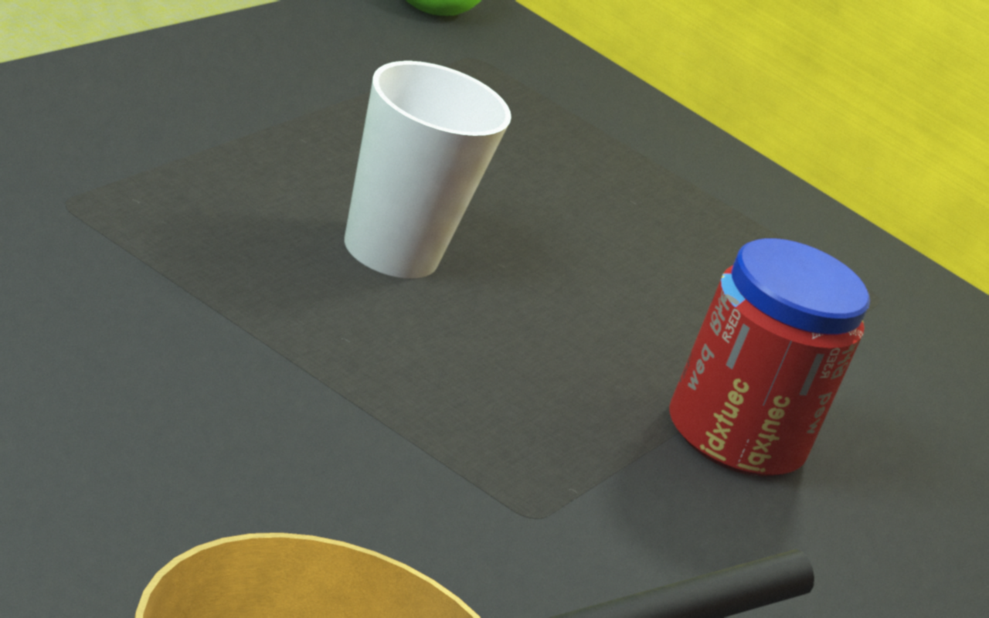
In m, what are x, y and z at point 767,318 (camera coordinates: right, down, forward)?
(0.154, 0.005, 1.439)

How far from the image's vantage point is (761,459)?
58.12 inches

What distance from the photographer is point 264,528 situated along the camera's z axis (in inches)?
51.26

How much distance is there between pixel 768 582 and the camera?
46.60 inches

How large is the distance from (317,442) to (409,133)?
21.6cm

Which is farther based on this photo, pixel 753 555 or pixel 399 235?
pixel 399 235

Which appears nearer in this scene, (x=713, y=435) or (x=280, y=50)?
(x=713, y=435)

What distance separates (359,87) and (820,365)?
1.514ft

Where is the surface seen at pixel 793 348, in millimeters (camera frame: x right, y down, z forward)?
(169, 22, 1438)

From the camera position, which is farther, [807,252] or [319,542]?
[807,252]

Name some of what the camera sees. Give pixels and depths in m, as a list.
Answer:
- cup (419, 164): 1.508 m

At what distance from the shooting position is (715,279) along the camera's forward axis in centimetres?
168.4

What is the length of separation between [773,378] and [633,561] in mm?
145

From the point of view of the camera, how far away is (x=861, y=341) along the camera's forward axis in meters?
1.67

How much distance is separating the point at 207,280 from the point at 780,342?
33.5 cm

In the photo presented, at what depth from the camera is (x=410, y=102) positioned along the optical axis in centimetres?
156.9

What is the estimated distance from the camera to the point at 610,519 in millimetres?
1405

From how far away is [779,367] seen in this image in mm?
1444
